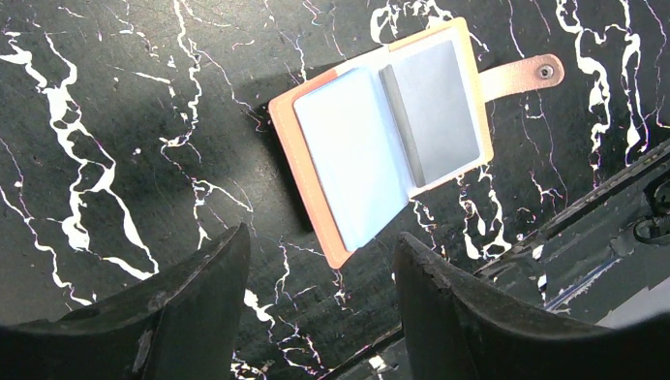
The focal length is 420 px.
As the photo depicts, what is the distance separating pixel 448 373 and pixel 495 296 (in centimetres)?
1.9

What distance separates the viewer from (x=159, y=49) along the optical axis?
0.220 meters

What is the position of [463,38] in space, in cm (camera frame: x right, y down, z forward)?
(8.4, -9.9, 27.3)

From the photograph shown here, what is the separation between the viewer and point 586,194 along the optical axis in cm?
36.3

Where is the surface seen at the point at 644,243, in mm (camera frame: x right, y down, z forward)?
(298, 52, 406)

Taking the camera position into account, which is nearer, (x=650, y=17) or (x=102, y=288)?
(x=102, y=288)

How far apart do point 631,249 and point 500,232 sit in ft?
0.546

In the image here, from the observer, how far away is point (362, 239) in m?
0.260

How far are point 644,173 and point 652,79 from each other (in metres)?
0.083

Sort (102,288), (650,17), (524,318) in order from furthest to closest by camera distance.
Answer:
(650,17)
(102,288)
(524,318)

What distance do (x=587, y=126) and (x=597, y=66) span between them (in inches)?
1.85

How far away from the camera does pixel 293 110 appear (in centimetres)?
22.8

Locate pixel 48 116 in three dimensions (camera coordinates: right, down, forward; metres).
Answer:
(-0.147, -0.038, 0.210)

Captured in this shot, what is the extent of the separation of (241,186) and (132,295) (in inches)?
6.76

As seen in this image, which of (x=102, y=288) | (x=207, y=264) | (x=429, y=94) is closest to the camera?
(x=207, y=264)

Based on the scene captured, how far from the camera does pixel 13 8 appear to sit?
0.193 m

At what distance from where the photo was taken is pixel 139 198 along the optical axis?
0.235 meters

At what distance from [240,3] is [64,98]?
0.105 meters

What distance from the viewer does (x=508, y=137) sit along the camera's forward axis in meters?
0.316

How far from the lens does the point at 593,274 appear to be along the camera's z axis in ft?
1.291

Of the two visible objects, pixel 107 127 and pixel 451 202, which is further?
pixel 451 202

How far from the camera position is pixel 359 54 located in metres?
0.259

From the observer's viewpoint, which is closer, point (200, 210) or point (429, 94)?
point (200, 210)
